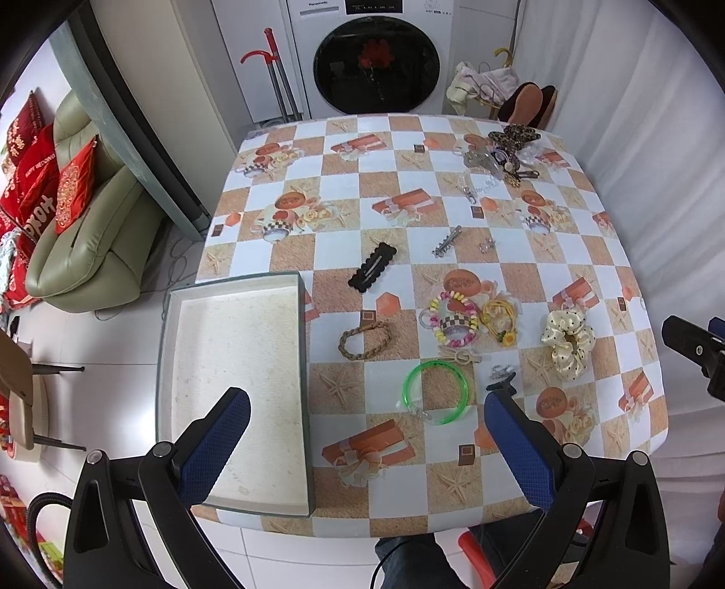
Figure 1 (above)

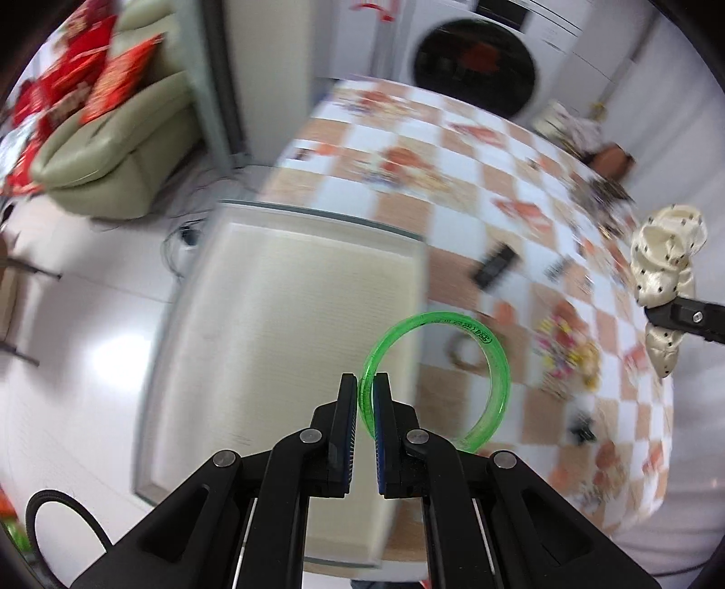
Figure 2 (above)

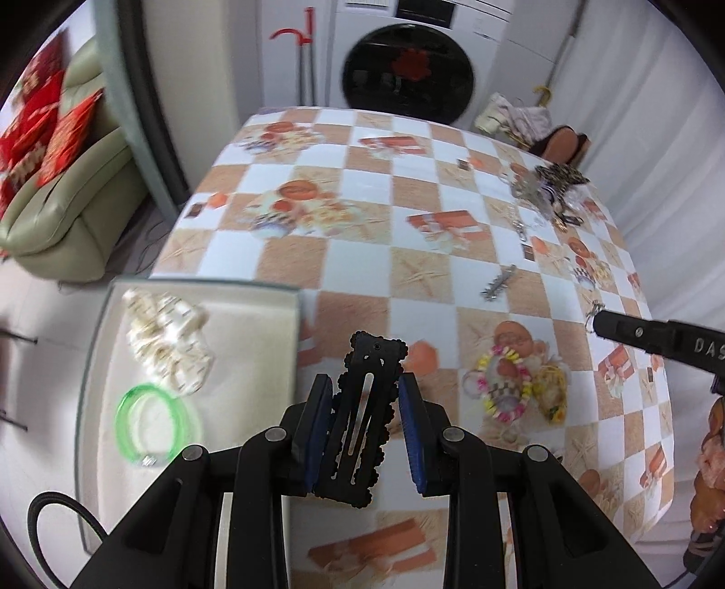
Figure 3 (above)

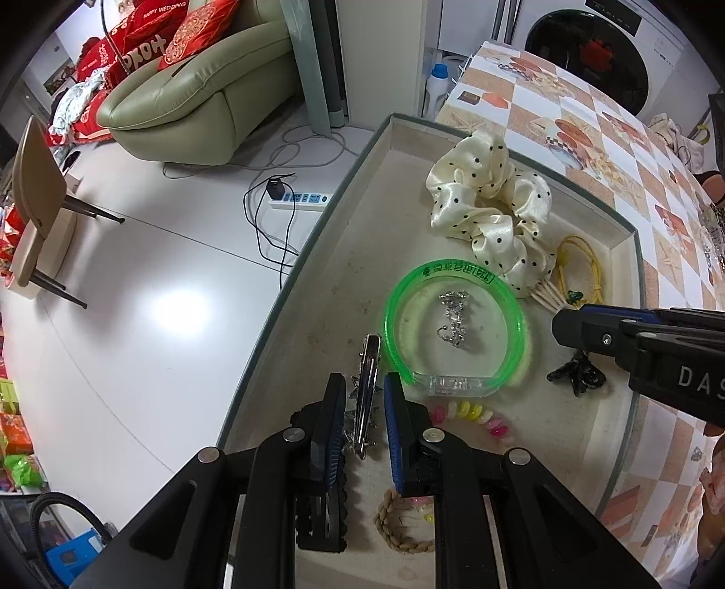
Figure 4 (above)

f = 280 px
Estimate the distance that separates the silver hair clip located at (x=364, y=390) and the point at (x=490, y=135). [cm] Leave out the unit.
15

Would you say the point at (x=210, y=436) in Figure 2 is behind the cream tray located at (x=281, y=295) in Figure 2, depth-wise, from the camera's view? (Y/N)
N

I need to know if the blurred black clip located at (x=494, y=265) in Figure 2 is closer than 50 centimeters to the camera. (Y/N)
Y

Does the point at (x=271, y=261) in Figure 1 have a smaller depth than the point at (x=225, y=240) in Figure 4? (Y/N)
Y

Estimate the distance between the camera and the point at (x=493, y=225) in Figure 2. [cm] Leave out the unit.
32

